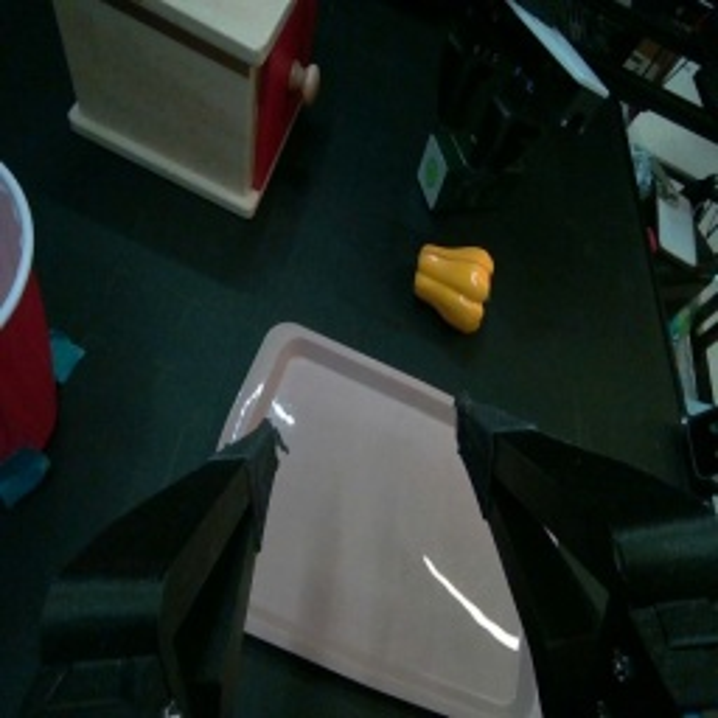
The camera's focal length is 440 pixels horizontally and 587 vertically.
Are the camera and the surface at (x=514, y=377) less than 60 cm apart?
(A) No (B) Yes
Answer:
B
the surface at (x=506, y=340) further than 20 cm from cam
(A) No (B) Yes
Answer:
B
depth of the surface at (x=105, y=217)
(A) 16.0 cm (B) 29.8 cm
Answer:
B
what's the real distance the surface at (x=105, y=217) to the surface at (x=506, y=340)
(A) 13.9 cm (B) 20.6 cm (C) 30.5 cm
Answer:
C
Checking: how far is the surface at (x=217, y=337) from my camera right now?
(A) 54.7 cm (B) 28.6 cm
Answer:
B
